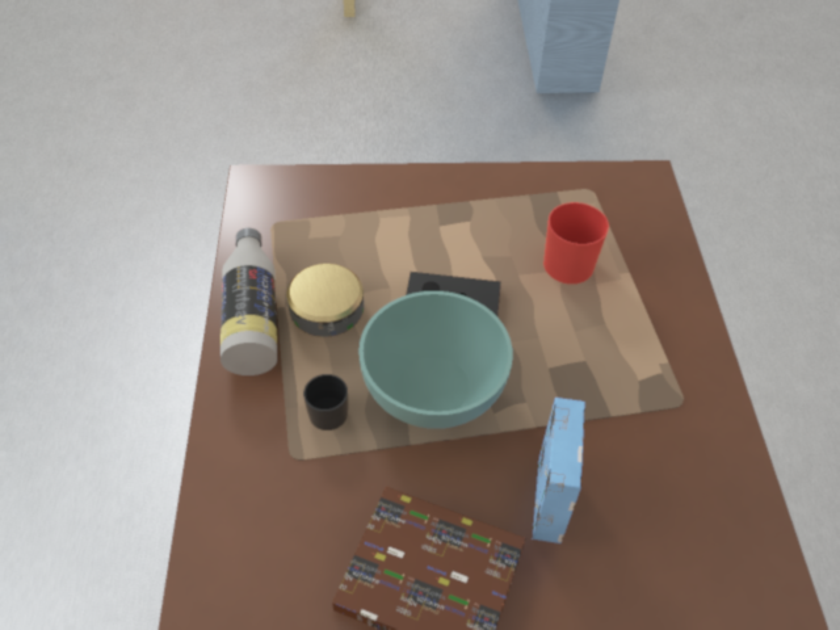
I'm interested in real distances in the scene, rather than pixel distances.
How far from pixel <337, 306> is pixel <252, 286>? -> 94 millimetres
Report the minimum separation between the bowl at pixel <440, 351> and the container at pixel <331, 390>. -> 19 millimetres
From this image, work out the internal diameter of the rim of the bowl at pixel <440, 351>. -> 144 millimetres
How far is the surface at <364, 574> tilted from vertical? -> 90°
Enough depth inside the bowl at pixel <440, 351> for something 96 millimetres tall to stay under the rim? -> nope
